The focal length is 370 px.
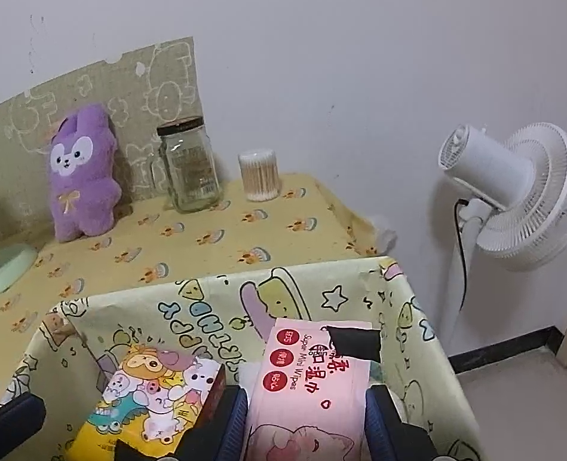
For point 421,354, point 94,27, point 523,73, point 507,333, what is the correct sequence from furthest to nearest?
point 507,333 > point 523,73 > point 94,27 > point 421,354

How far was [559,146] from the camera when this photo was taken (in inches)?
18.83

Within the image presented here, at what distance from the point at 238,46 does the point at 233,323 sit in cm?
53.9

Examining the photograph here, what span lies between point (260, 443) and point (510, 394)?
119.7 centimetres

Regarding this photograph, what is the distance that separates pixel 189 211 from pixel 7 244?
0.418 meters

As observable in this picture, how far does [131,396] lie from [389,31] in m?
0.683

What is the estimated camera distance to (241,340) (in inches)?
7.63

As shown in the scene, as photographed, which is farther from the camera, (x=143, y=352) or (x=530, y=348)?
(x=530, y=348)

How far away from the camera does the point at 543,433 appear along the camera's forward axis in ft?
2.540

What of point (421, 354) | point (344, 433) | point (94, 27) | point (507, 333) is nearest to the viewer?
point (344, 433)

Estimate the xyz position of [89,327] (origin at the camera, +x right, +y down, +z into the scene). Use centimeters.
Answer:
(-11.3, 5.1, 18.6)

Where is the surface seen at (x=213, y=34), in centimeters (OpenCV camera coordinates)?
(-12.1, -34.1, 56.4)

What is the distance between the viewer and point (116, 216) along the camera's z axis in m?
0.607

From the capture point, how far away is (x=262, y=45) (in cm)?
58.3

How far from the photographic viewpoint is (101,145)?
539 mm

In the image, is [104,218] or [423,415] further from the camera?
[104,218]

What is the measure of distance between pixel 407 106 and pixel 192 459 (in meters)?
0.704

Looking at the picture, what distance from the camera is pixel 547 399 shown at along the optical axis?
0.883 metres

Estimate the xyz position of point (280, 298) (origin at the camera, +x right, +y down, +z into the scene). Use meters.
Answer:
(-0.002, 0.034, 0.186)

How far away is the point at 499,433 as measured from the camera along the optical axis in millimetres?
820

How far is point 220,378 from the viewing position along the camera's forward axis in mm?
161

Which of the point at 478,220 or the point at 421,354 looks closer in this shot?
the point at 421,354

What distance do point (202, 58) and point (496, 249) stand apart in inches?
23.56
